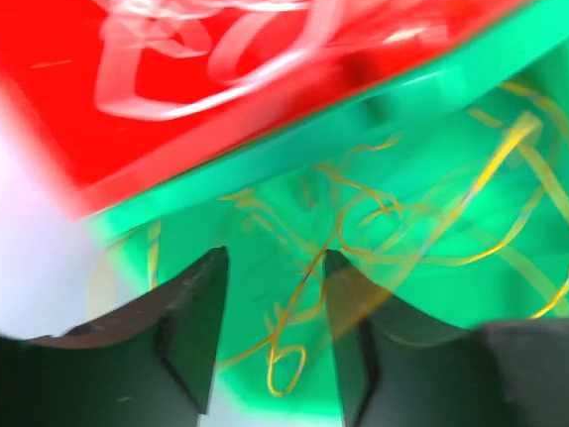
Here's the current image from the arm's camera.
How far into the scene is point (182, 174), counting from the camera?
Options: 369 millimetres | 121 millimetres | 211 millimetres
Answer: 121 millimetres
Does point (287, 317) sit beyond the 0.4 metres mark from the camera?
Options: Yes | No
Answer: No
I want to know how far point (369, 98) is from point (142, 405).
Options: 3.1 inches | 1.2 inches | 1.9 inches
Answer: 3.1 inches
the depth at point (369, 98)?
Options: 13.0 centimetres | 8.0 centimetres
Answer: 8.0 centimetres
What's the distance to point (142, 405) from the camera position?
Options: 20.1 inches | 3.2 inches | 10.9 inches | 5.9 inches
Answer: 3.2 inches
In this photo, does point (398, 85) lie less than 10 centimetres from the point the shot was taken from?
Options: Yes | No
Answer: Yes
